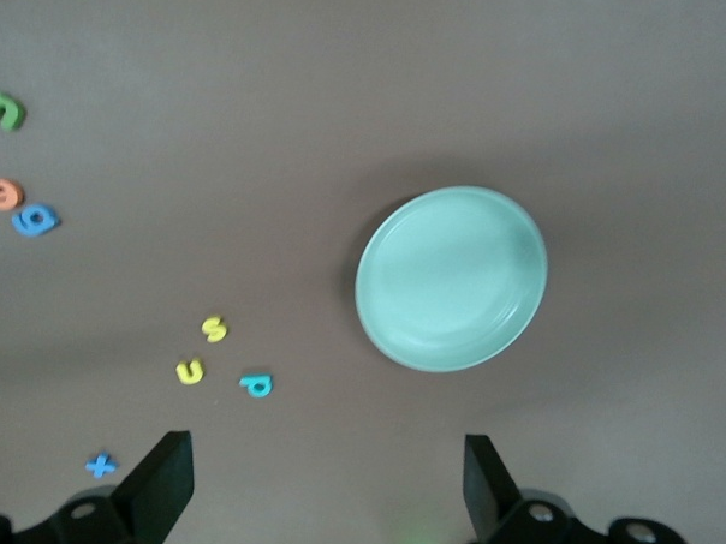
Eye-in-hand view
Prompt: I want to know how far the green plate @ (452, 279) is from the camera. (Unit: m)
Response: I'd estimate 0.492m.

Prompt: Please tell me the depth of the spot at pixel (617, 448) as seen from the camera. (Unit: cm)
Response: I'd estimate 60.8cm.

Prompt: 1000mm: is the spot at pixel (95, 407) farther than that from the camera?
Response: no

